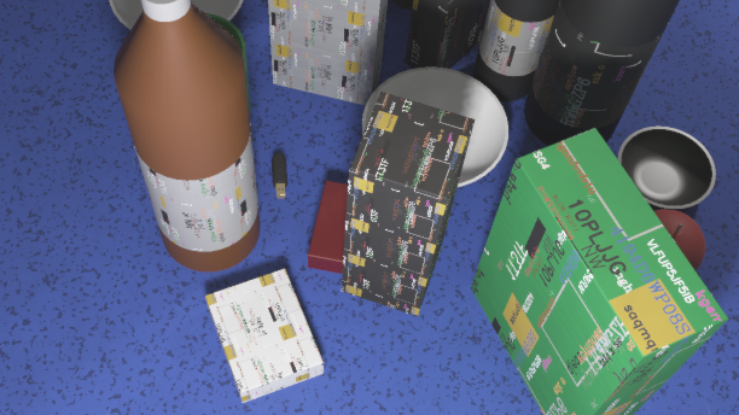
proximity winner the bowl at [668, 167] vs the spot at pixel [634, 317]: The spot at pixel [634, 317].
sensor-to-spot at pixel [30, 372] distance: 77.6 cm.
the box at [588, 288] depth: 62.2 cm.
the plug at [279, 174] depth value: 86.9 cm.
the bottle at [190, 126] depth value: 63.5 cm.
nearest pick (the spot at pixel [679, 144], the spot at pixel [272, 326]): The spot at pixel [272, 326].
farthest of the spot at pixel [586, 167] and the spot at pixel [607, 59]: The spot at pixel [607, 59].
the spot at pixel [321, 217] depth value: 83.3 cm.
